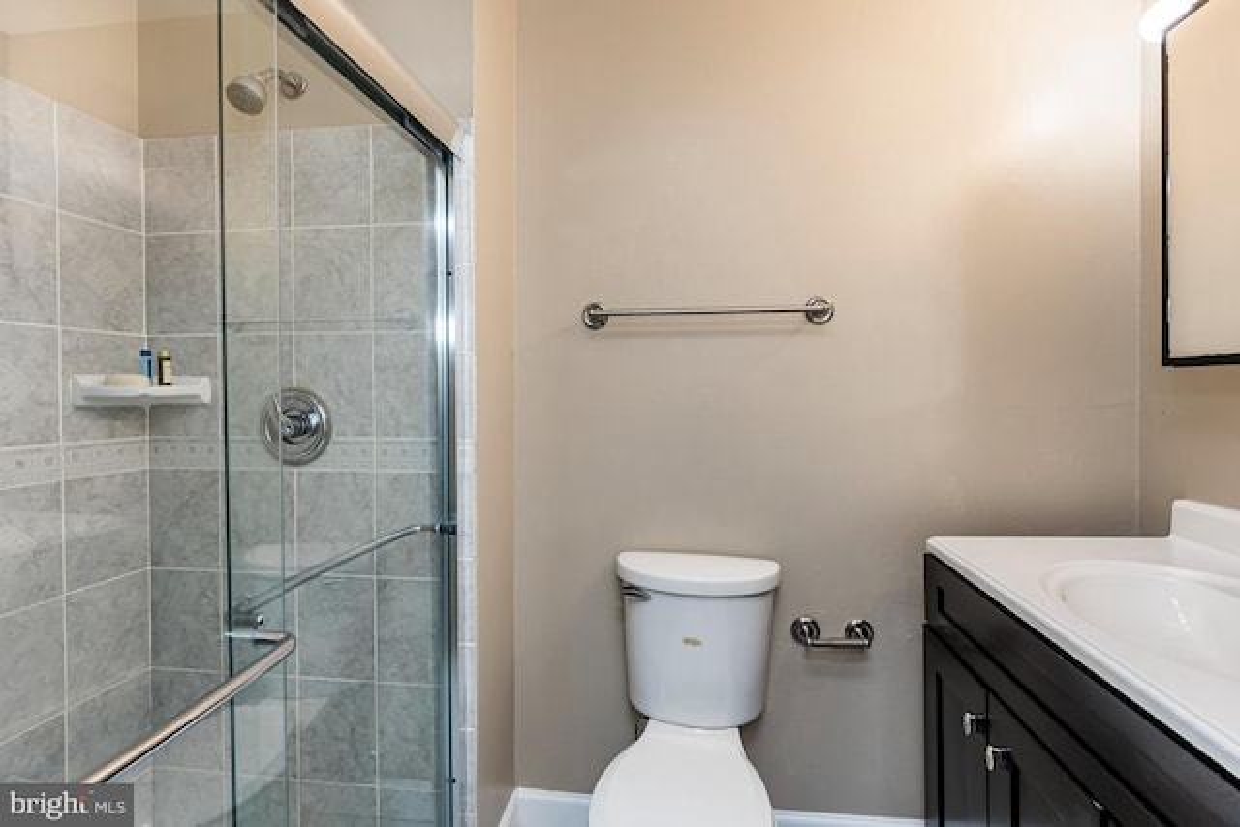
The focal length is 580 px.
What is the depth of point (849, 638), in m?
1.469
